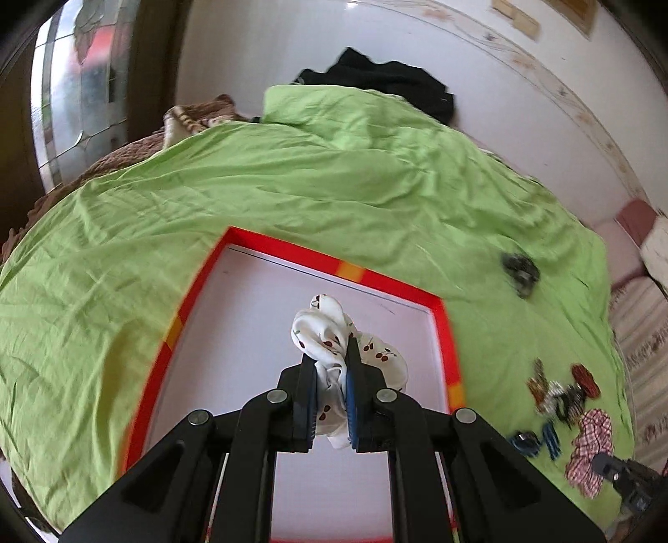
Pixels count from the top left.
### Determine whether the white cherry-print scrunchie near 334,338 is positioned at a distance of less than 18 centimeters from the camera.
yes

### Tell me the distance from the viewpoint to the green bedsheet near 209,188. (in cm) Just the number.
33.0

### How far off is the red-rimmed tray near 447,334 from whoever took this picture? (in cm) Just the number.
26.8

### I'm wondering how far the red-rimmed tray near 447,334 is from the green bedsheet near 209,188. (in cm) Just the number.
37.4

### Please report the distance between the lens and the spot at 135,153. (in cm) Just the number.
35.4

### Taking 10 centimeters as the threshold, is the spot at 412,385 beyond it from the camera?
yes

